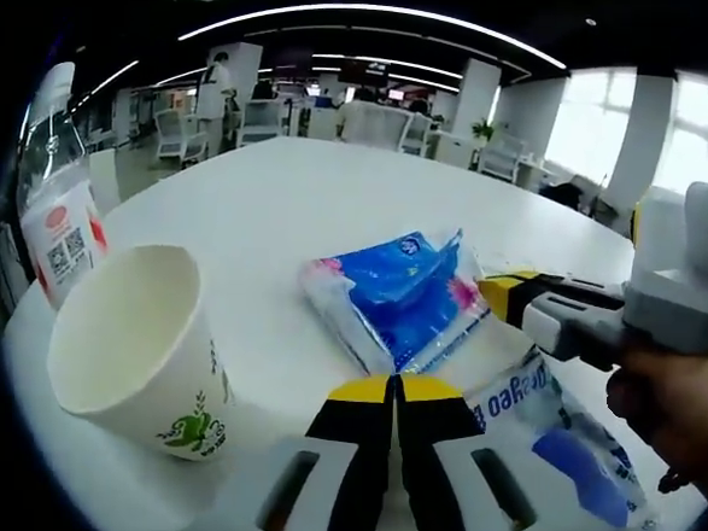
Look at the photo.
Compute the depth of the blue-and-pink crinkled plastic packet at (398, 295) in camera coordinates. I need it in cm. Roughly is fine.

17 centimeters

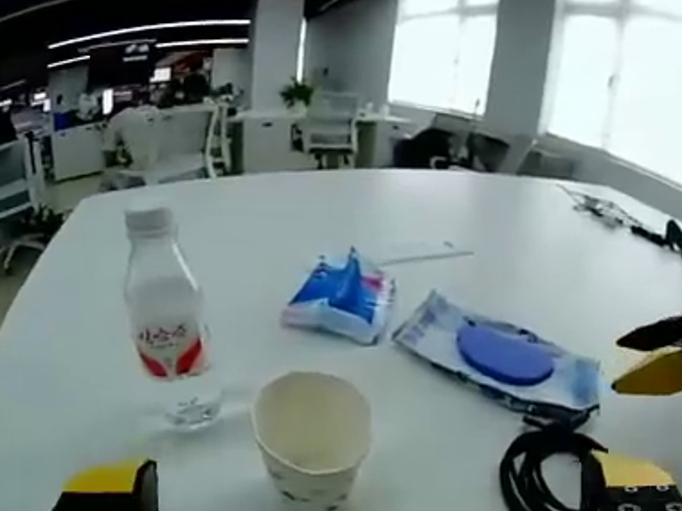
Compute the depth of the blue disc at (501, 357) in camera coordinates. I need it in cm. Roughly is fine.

35 centimeters

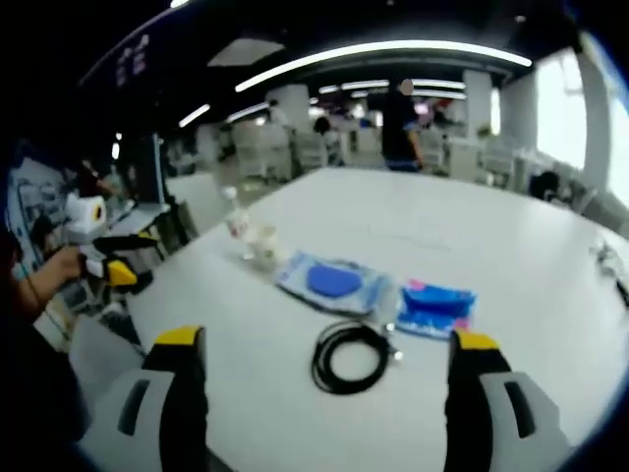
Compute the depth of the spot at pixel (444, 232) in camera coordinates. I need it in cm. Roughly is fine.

49 centimeters

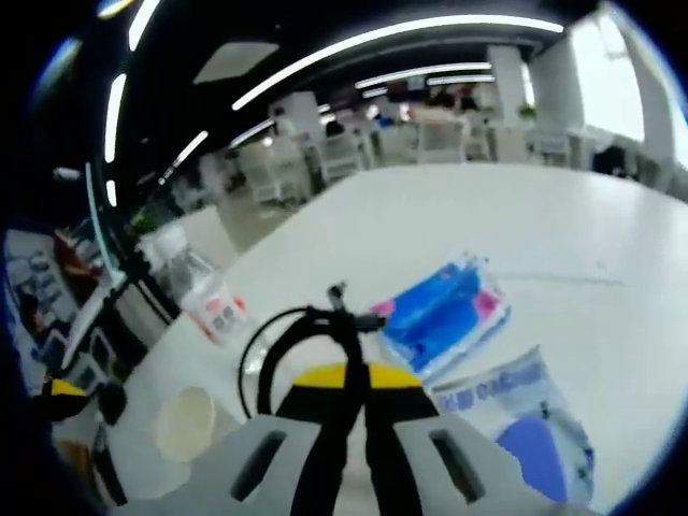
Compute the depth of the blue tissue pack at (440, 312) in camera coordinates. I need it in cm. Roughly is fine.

20 centimeters

